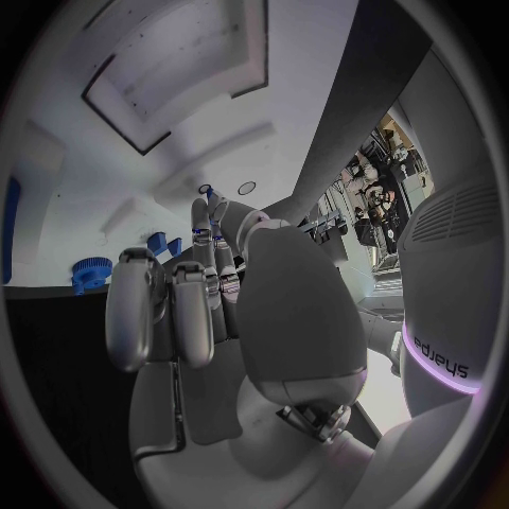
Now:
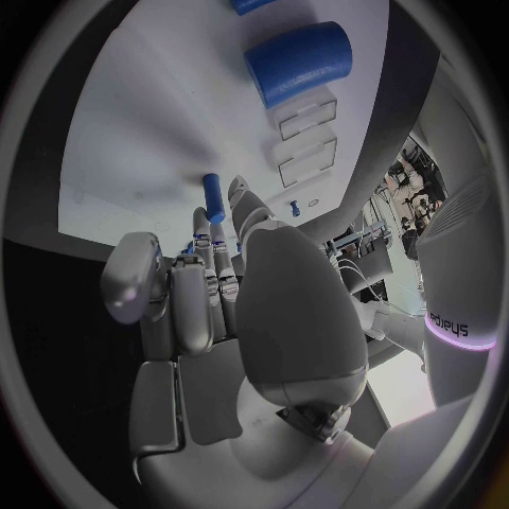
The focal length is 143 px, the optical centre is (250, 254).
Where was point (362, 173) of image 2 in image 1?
[327, 146]
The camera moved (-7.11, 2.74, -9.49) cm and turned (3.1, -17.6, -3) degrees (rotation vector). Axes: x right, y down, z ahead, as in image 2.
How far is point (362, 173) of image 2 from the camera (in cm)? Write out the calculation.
Same point in image 1: (327, 146)
Lens distortion: too large to triangulate
Depth by eye ≈ 21.7 cm
